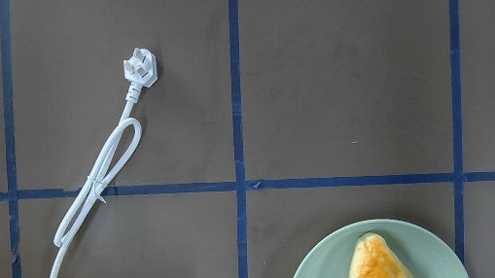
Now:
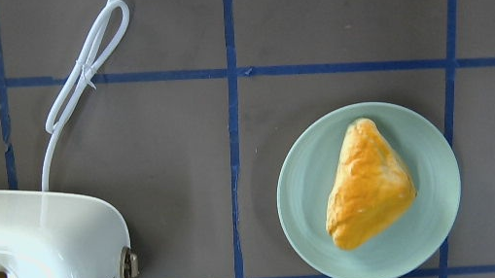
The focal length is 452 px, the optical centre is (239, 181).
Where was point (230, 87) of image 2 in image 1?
[239, 200]
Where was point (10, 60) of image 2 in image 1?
[22, 173]
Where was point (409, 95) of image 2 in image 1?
[419, 209]
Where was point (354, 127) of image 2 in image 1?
[363, 244]
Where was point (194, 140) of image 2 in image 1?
[201, 252]
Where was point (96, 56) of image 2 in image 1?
[107, 171]
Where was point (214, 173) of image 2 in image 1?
out of view
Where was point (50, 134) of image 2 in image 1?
[58, 247]
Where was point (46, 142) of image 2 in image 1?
[54, 255]
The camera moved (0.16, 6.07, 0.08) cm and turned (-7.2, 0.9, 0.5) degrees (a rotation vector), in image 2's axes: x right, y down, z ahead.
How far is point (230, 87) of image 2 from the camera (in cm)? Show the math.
Match in image 1: (239, 200)
Lens distortion: small
Corrected for the turn = (239, 200) rotated by (7.2, -0.9, -0.5) degrees = (232, 143)
Shift in y = 143 - 87 = 56 px
Pixels from centre = 143 - 181 = -38 px
Depth = (focal length * move down - pixels from centre * move ahead) / shift = (452 * 6.07 - (-38) * 0.08) / 56 = (2743.64 - (-3.04)) / 56 = 2746.68 / 56 = 49.0 cm
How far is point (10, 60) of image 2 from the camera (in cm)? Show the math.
Match in image 1: (22, 173)
Lens distortion: small
Corrected for the turn = (22, 173) rotated by (7.2, -0.9, -0.5) degrees = (11, 117)
Shift in y = 117 - 60 = 57 px
Pixels from centre = 117 - 181 = -64 px
Depth = (focal length * move down - pixels from centre * move ahead) / shift = (452 * 6.07 - (-64) * 0.08) / 57 = (2743.64 - (-5.12)) / 57 = 2748.76 / 57 = 48.2 cm
